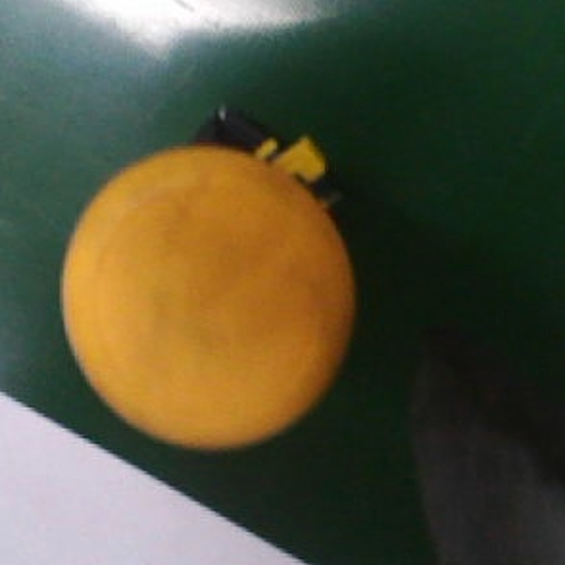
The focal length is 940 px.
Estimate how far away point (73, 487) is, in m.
0.28
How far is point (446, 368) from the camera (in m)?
0.10
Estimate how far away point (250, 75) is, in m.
0.19
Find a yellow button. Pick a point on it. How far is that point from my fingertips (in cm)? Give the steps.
Where the fingertips would meet: at (187, 408), depth ~ 11.7 cm
Yellow button: at (210, 300), depth ~ 12.3 cm
Ahead = object depth - fingertip depth = 12.3 - 11.7 = 0.6 cm
Right of the fingertips ~ 0.3 cm
Down from the fingertips ~ -1.2 cm
Distance = sqrt(ahead**2 + right**2 + down**2) = sqrt(0.6**2 + 0.3**2 + (-1.2)**2) = 1.4 cm
